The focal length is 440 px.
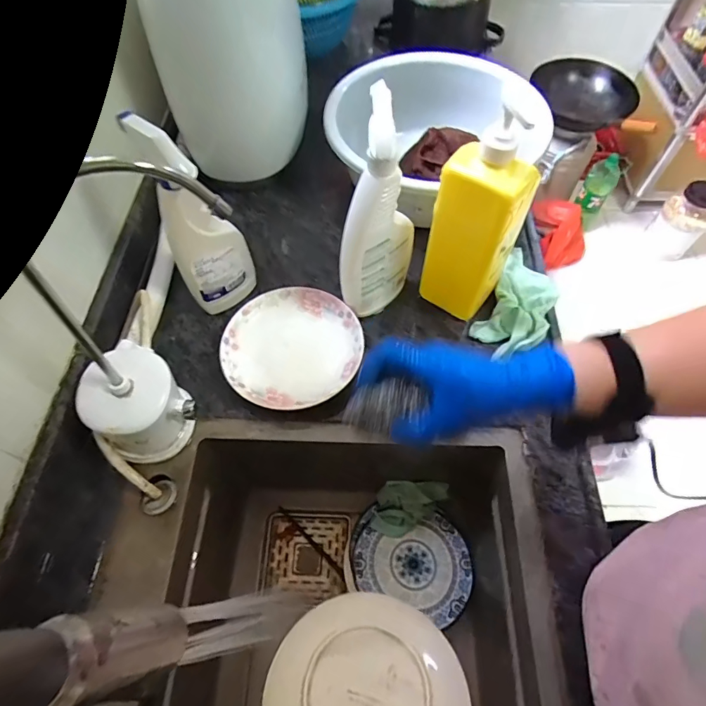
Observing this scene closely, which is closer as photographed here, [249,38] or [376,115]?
[376,115]

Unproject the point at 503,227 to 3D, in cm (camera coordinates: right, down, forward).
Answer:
(16.1, -13.4, 47.2)

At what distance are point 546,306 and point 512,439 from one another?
196mm

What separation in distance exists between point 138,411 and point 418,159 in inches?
21.53

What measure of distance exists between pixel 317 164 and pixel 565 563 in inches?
28.13

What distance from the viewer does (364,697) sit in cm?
31.5

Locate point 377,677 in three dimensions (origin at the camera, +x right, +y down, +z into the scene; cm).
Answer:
(1.8, 23.9, 32.5)

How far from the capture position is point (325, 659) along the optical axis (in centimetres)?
33.5

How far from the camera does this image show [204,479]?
639 millimetres

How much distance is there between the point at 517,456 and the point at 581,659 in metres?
0.193

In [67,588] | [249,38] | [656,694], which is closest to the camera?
[656,694]

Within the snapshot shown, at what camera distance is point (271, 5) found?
57.1 centimetres

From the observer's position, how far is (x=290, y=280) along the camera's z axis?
2.138 feet

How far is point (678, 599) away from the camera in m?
0.290

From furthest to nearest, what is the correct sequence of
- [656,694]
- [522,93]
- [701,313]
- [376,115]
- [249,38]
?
[522,93] → [249,38] → [376,115] → [701,313] → [656,694]

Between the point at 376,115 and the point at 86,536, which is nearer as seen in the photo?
the point at 376,115

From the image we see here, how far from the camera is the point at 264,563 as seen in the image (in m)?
0.666

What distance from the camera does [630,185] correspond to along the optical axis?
4.976 ft

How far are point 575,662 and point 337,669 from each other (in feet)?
0.754

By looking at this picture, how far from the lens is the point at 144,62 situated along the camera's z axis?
1.919 feet

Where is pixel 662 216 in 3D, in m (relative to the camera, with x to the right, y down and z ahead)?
(1.069, -0.472, 1.523)

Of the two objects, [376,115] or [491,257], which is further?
[491,257]

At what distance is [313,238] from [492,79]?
0.365 meters
